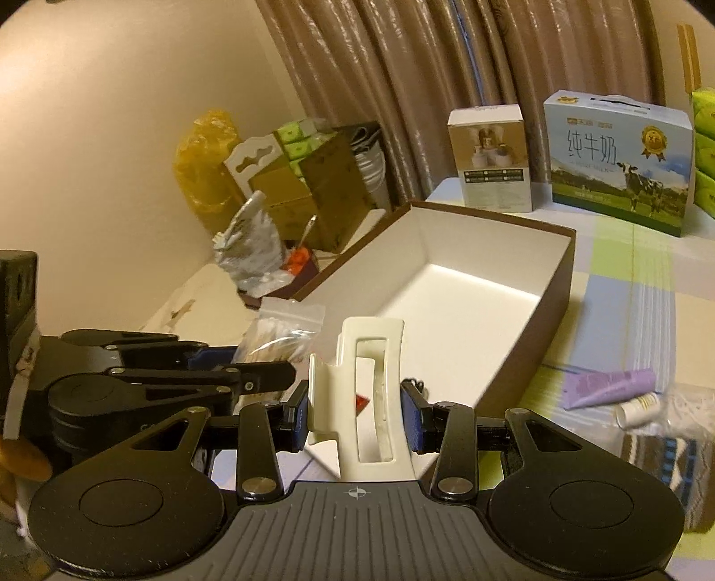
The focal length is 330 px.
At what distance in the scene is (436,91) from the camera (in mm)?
1309

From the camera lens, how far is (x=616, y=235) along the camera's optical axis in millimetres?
428

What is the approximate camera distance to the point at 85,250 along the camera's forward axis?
1.10 m

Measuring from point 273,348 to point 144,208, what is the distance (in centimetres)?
149.9

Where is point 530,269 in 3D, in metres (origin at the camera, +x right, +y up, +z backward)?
(0.226, 0.049, -0.387)

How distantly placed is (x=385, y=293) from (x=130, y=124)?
1.45m

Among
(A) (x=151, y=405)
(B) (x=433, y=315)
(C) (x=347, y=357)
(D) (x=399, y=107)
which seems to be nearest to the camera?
(A) (x=151, y=405)

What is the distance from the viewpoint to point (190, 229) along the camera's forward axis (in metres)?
1.49

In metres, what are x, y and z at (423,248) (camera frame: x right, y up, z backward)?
(0.109, 0.095, -0.518)

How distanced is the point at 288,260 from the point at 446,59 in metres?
1.11

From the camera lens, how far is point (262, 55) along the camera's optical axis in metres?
1.48

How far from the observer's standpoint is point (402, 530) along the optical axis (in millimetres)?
46

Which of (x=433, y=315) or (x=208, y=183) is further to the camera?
(x=208, y=183)

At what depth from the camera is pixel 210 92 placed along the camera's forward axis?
1338 mm

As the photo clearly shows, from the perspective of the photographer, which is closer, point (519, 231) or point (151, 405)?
point (151, 405)

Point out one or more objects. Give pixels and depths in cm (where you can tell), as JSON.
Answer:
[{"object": "box", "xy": [553, 286], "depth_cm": 28.0}, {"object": "white hair clip", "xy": [365, 393]}, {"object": "dark cable", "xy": [413, 385]}]

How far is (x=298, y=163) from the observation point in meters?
1.07

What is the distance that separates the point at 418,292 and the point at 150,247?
1.39 metres
